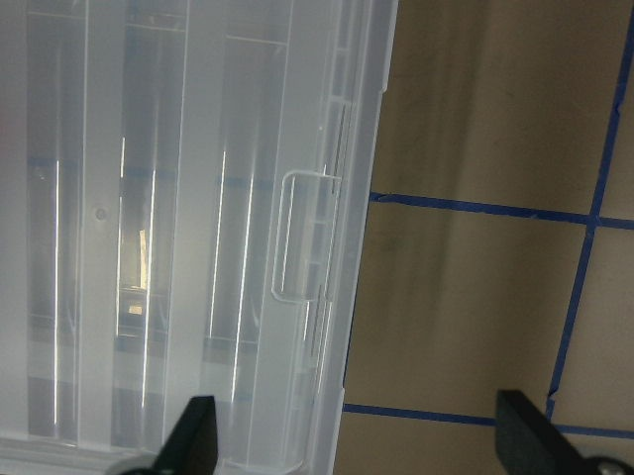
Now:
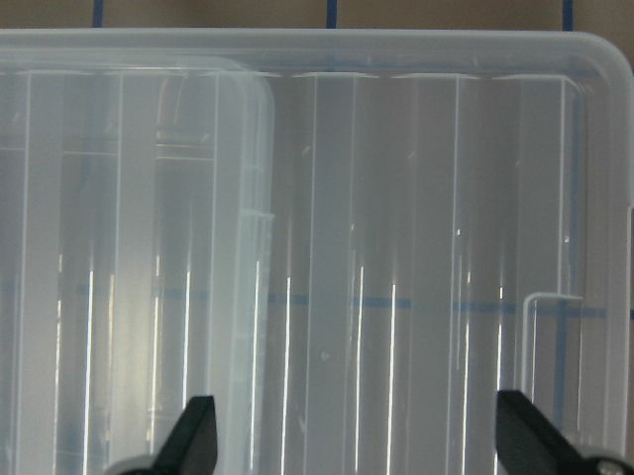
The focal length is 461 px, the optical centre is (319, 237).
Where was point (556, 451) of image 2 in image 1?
on the gripper
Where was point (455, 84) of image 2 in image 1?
out of view
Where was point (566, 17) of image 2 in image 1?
out of view
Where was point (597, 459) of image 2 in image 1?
on the gripper
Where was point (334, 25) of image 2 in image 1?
out of view
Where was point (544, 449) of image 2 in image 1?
on the gripper
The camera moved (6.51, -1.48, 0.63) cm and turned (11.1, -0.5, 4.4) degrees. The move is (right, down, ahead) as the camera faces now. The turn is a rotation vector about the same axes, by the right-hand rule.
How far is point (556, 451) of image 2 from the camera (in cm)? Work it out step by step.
In image 1: it moves with the camera, so can't triangulate
Depth by eye ≈ 11.0 cm
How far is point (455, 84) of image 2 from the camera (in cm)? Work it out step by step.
In image 1: out of view, so can't triangulate
Depth by eye ≈ 45.8 cm
